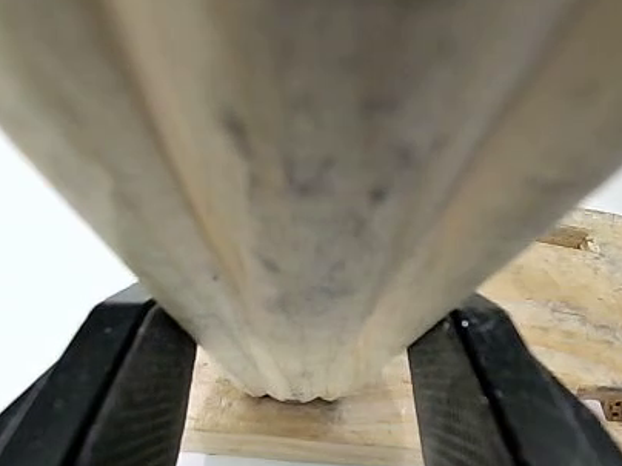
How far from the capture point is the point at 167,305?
68mm

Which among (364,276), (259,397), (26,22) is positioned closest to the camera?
(26,22)

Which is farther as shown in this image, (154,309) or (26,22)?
(154,309)

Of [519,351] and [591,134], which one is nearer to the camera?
[591,134]

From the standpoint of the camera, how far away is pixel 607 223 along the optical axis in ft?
0.587

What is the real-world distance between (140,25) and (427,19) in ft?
0.068

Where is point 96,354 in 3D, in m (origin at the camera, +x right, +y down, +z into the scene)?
(-0.029, 0.016, 0.062)

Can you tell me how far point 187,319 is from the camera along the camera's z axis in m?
0.071

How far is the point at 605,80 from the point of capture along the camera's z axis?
0.036 metres

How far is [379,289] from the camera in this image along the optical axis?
60mm

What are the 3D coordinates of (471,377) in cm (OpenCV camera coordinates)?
(2.1, 1.9, 6.0)

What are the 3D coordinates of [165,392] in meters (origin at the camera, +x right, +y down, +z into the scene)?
(-0.023, 0.025, 0.072)

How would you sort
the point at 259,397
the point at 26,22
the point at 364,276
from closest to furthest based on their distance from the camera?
1. the point at 26,22
2. the point at 364,276
3. the point at 259,397

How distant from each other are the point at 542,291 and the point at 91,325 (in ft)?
0.433

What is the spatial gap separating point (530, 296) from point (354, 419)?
7.1cm

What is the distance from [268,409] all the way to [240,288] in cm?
6.3

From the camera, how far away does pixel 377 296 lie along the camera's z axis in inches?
2.42

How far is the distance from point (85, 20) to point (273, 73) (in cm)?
1.4

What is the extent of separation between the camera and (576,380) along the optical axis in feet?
0.421

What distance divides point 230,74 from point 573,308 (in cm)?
14.3

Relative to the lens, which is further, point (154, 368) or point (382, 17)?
point (154, 368)

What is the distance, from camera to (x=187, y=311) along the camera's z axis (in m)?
0.068

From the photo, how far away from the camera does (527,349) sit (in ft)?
0.209
